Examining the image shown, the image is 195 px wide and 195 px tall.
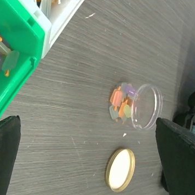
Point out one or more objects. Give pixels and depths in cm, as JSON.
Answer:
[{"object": "green bin", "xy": [14, 7], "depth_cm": 19.2}]

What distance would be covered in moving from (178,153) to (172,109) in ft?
1.832

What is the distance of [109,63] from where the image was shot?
0.421 metres

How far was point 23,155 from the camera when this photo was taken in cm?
30.8

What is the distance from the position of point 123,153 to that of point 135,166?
0.228 ft

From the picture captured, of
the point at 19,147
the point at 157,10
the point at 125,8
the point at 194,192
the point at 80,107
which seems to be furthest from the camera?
the point at 157,10

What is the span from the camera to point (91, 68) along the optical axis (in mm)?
385

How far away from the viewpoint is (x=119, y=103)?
43.5cm

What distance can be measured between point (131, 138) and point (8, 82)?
12.91 inches

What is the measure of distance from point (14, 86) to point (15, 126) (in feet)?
0.369

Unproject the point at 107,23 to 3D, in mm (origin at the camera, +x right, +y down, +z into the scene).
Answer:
(17, -126, 402)

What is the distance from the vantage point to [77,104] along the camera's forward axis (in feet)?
1.219

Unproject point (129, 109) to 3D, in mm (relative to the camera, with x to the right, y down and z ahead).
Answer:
(59, 23, 449)

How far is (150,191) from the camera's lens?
0.604 metres

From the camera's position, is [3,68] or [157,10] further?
[157,10]

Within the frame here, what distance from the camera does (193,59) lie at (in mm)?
718

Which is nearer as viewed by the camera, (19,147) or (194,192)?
(194,192)

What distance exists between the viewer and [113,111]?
1.430ft
